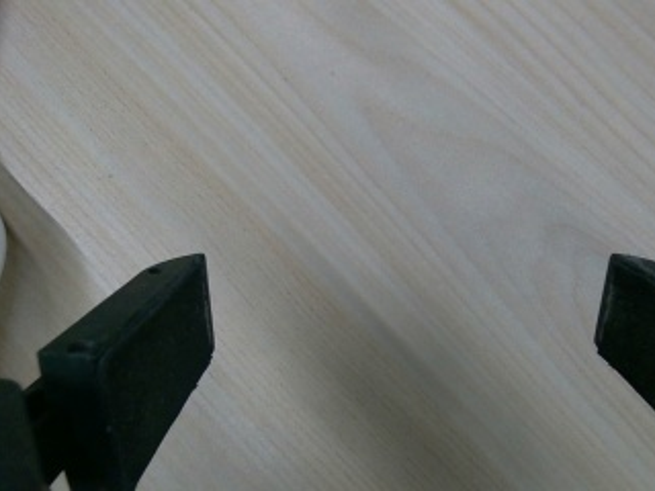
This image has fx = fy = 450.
The estimated depth of the surface at (363,187) from the camera is 15 cm.
From the surface at (467,344) to the surface at (363,187) it is 6 cm.
From the viewpoint of this photo, the surface at (467,344) is 14 cm away.
The distance from the surface at (181,436) to the surface at (353,84) is 13 cm.
The surface at (504,25) sits 15 cm from the camera.
